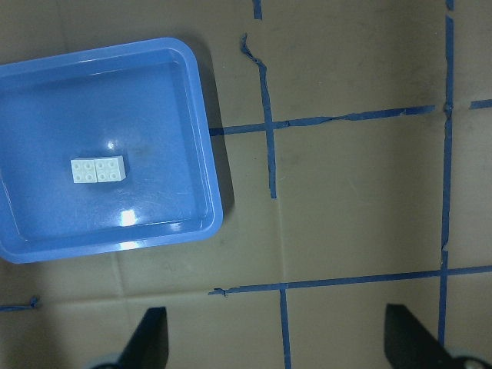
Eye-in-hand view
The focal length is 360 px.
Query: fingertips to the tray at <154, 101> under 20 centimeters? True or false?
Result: False.
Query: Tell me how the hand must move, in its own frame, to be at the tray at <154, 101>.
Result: Left 13.7 centimeters, then up 14.0 centimeters, then forward 32.9 centimeters.
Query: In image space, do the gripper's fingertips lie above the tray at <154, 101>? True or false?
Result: False.
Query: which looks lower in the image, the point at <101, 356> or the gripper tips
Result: The point at <101, 356>.
